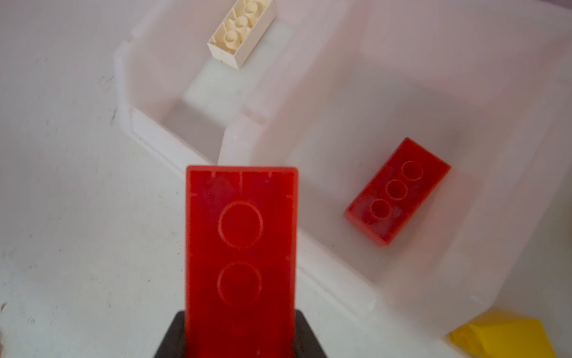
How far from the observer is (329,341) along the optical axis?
207 millimetres

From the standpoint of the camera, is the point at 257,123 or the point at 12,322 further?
the point at 12,322

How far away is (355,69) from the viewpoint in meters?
0.251

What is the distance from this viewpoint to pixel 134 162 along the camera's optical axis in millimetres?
253

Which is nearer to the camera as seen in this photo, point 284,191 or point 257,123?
point 284,191

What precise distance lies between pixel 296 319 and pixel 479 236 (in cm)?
9.7

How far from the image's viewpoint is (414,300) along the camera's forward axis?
15.3cm

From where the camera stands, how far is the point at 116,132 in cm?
26.3

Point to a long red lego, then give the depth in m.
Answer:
[240, 277], 0.084 m

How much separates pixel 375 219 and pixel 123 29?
12.89 inches

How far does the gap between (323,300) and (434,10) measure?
190mm

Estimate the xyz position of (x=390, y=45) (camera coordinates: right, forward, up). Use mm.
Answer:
(76, 227, 94)

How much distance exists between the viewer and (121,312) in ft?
0.720

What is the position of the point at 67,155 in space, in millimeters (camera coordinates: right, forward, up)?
(-232, 261, 23)

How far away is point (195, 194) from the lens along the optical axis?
82 millimetres

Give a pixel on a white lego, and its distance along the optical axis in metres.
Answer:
[242,30], 0.253 metres

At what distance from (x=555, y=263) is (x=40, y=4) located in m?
0.577

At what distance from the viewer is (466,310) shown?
0.140 metres

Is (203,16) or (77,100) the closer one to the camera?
(203,16)
